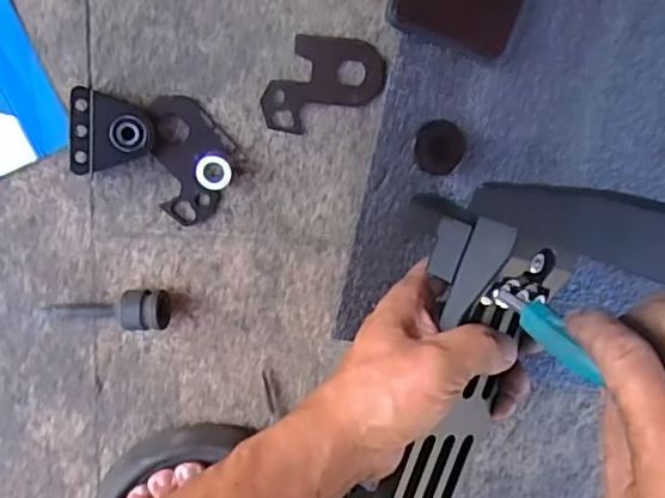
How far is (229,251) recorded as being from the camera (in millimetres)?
425

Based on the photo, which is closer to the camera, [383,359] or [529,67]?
[383,359]

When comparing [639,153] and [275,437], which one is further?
[639,153]

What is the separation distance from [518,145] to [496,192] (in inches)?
4.29

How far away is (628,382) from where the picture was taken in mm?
265

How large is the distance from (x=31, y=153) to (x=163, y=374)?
0.507 ft

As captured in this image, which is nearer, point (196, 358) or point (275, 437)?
point (275, 437)

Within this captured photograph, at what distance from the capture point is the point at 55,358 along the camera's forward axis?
429mm

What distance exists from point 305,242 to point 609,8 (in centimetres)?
23.0

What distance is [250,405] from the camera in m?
0.442

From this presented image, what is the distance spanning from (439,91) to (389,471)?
0.721 ft

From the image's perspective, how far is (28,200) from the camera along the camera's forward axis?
1.359 ft

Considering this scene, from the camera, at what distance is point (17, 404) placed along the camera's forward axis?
0.431 m

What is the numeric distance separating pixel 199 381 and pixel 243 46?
208 millimetres

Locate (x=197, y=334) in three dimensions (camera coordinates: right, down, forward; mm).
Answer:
(-84, 53, 433)

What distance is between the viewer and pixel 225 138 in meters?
0.416

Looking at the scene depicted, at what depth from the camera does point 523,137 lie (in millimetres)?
423

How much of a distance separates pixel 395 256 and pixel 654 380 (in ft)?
0.617

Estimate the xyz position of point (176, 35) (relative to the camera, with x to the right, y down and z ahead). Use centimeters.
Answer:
(-9.2, -12.5, 40.6)

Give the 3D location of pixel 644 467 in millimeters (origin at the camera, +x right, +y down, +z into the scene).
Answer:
(117, 82, 259)

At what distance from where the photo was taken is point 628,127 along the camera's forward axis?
42.4cm
